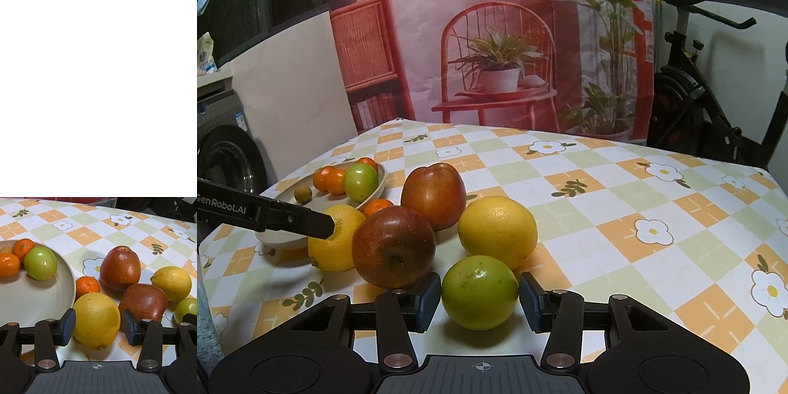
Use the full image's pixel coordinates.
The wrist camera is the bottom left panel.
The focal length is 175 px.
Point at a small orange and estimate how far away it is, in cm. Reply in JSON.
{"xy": [87, 286], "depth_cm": 22.5}
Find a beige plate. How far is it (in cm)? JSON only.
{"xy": [4, 312], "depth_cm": 19.7}
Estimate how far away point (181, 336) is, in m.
0.080
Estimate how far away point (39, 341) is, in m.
0.079
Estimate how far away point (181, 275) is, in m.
0.238
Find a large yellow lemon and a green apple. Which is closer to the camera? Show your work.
Large yellow lemon: pixel (97, 320), depth ≈ 16.5 cm
Green apple: pixel (40, 263), depth ≈ 22.3 cm
Compare the depths: 16.5 < 22.3
Closer to the camera: large yellow lemon
